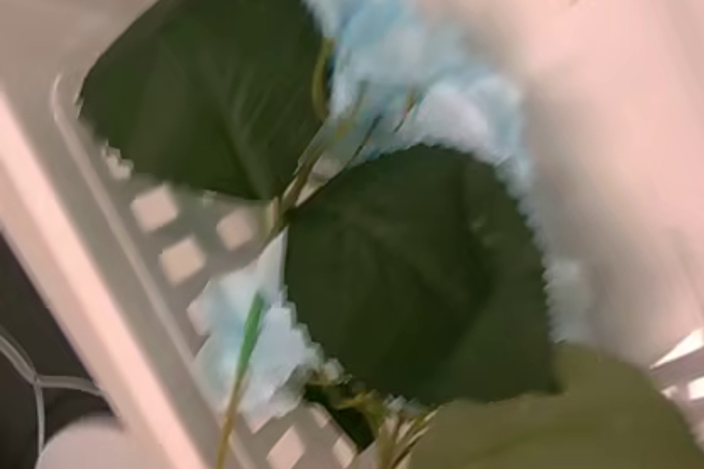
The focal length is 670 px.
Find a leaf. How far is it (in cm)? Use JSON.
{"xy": [227, 82], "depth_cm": 23.6}
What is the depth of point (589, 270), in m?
0.30
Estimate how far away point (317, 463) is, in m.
0.31
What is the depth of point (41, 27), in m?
0.27
